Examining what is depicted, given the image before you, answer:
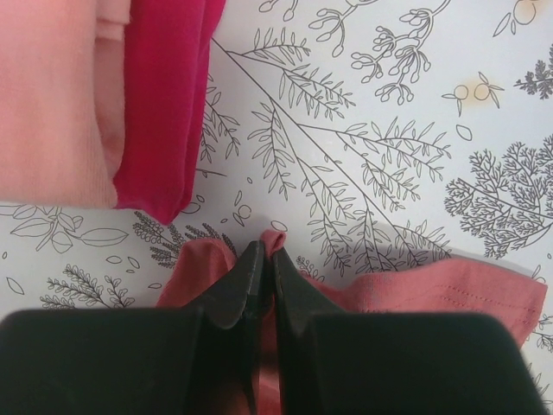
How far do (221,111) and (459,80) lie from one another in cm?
9.9

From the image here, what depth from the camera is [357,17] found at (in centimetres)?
13.2

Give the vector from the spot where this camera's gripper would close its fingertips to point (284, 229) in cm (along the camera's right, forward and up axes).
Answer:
(0.8, 0.1, 1.0)

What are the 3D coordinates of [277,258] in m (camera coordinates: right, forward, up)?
(0.003, 0.125, -0.018)

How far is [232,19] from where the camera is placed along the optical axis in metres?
0.131

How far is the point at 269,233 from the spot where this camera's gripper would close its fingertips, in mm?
8

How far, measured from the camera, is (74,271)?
0.151 metres

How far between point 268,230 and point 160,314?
4.58 inches

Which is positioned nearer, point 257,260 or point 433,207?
point 257,260

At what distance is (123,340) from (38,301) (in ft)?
0.511

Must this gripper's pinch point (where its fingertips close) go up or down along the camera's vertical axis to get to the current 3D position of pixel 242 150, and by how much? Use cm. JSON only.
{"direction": "up", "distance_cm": 4.3}

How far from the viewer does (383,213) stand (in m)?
0.151

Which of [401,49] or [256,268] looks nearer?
[256,268]

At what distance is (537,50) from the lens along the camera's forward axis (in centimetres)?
13.8

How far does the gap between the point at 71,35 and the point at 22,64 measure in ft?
0.046

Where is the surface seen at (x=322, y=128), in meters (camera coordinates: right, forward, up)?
(0.022, 0.142, 0.034)

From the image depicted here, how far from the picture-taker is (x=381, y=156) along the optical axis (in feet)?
0.476

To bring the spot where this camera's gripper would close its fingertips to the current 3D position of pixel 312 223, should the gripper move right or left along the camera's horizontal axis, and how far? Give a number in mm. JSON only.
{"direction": "right", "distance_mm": 20}

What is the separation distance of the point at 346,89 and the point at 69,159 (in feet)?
0.342

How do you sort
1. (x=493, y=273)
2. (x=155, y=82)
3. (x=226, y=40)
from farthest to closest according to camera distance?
(x=493, y=273) → (x=226, y=40) → (x=155, y=82)

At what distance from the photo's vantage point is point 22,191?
0.091 meters

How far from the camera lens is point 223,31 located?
0.432 feet

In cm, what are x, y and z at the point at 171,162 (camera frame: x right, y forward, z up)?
(-3.4, 11.7, 1.6)

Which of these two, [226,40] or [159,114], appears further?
[226,40]

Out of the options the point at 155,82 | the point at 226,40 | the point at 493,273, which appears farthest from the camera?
the point at 493,273

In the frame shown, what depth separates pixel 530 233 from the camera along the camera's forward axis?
0.156 m

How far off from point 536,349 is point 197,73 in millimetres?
126
